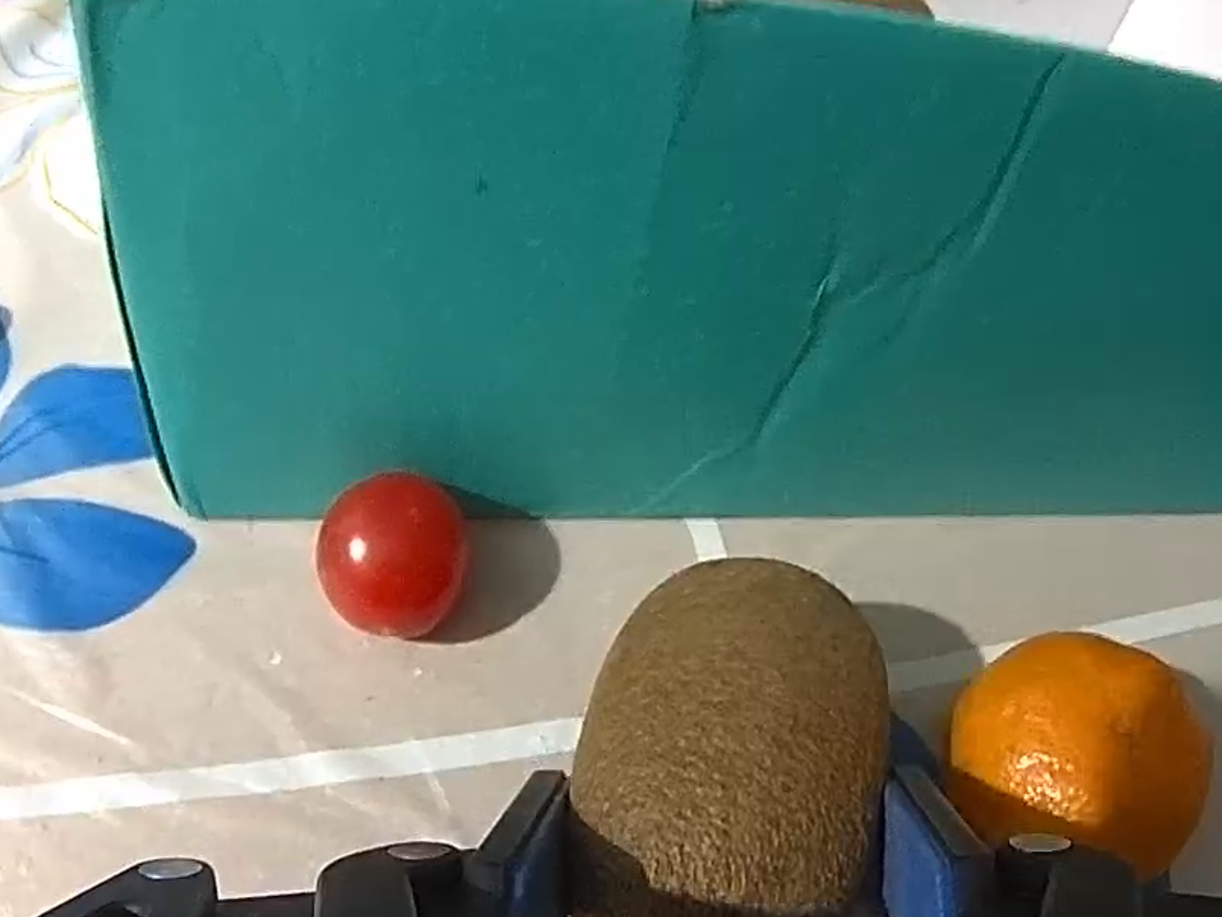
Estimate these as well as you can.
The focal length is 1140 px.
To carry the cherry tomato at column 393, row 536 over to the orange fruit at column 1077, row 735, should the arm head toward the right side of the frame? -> yes
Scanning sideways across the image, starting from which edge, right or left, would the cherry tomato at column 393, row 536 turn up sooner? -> left
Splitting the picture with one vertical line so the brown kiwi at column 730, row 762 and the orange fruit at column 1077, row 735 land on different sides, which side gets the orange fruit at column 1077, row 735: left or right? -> right
